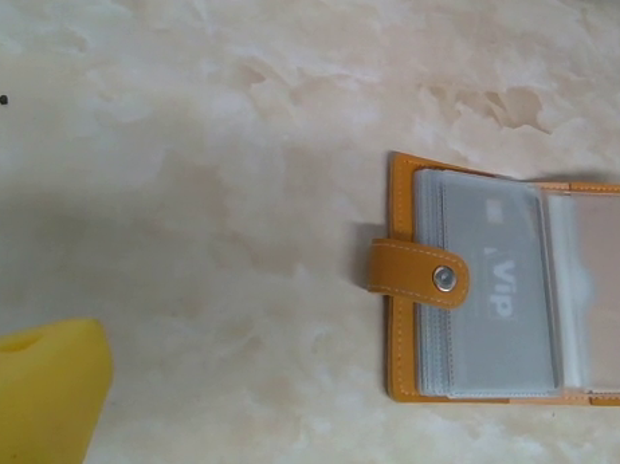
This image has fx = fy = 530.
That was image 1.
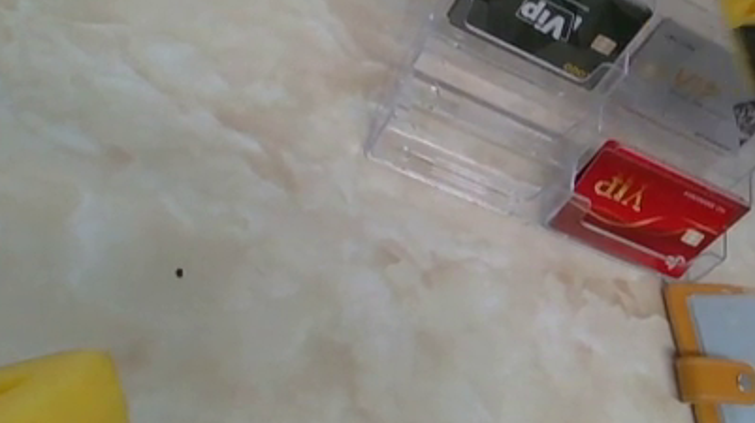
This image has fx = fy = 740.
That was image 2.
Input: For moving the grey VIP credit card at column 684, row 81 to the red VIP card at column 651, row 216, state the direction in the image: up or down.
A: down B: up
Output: A
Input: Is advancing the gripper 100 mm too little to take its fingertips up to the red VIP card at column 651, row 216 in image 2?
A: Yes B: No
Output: A
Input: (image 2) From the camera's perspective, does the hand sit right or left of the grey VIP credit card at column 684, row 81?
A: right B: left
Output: B
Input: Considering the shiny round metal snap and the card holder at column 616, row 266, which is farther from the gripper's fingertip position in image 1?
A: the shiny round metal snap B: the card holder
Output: B
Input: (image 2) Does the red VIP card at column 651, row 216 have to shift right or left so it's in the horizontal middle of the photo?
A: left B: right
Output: A
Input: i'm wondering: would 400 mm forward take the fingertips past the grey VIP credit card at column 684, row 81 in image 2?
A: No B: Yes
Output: B
